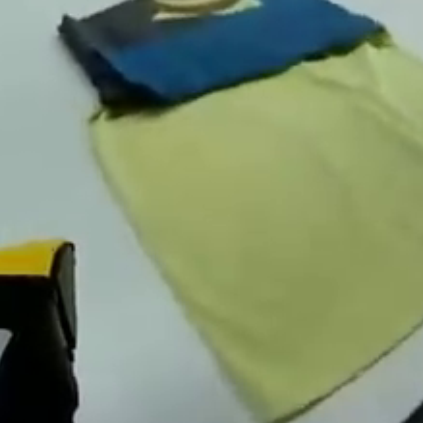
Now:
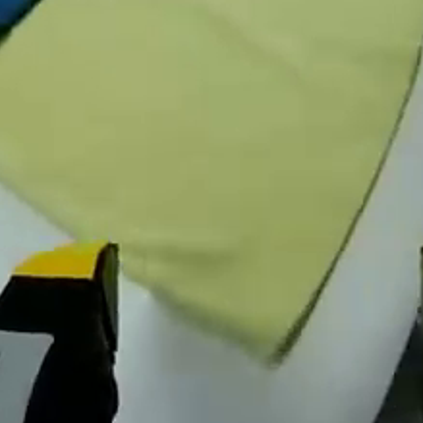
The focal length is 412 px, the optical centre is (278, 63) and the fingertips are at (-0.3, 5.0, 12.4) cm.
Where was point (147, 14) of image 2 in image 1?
[289, 149]
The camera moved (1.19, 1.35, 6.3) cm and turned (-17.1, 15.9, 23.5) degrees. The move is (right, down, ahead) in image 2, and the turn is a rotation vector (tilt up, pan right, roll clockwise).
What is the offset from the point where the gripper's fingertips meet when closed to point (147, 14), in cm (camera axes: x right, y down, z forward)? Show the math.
Same point in image 1: (289, 149)
Lens distortion: too large to triangulate
Depth ≈ 23.7 cm
Right of the camera ≈ -7.8 cm
Down from the camera ≈ -3.0 cm
Offset = (right, down, depth) - fingertips = (-7.8, -3.0, 23.7) - (-0.3, 5.0, 12.4) = (-7.5, -8.0, 11.3) cm
Between the fingers? no
